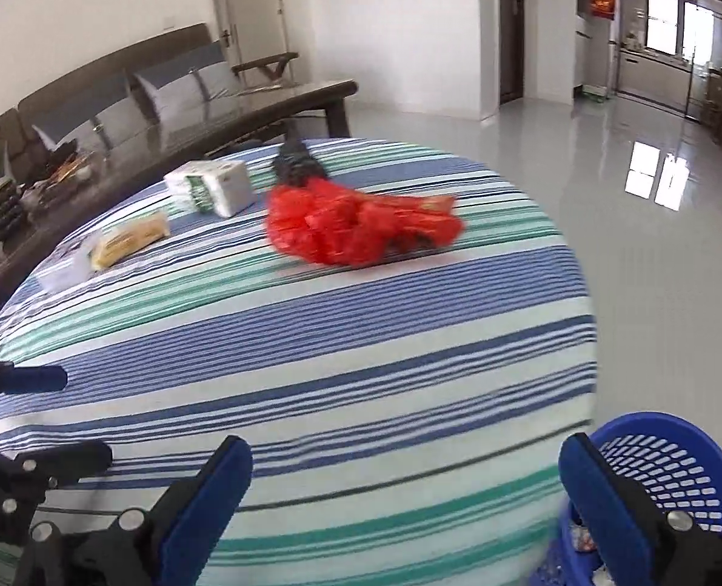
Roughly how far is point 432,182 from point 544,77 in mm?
3531

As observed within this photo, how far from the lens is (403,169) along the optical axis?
0.381 metres

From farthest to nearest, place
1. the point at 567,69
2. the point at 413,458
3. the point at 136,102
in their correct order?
the point at 567,69, the point at 136,102, the point at 413,458

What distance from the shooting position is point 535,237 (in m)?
0.250

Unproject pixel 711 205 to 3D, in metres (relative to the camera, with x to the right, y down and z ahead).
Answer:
(1.854, -0.567, 1.306)

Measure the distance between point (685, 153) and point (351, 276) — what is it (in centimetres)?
331.2

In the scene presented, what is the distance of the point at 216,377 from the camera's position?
0.613 ft

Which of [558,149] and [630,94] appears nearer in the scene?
[558,149]

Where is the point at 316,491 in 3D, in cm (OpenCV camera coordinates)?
(-1.9, 7.7, 13.1)

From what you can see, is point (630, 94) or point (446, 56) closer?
point (446, 56)

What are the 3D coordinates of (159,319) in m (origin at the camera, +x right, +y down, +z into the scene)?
(-0.144, 0.015, 0.238)

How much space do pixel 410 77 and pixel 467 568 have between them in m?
2.817

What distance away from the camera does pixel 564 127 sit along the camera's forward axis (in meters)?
2.224

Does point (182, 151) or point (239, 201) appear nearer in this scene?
point (239, 201)

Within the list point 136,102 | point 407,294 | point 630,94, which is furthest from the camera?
point 630,94

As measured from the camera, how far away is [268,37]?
2686mm

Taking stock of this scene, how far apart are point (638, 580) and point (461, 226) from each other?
212mm

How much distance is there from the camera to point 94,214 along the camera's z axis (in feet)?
1.626

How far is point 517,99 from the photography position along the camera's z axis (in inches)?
114.95

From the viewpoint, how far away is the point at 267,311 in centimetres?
22.4

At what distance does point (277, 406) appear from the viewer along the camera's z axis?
0.167 meters

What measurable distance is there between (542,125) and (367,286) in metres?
2.646

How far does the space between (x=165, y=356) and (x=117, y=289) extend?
0.136 m
